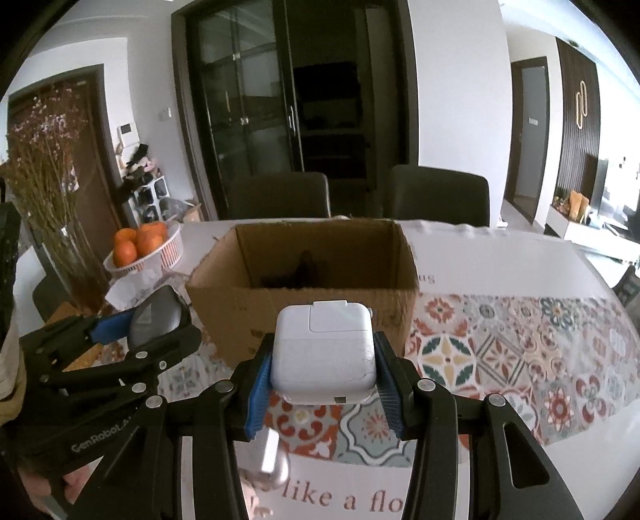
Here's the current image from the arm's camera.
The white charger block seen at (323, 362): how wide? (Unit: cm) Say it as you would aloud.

four centimetres

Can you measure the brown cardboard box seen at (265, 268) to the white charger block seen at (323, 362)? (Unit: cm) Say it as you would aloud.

twenty-nine centimetres

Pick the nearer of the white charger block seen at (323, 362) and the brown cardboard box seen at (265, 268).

the white charger block

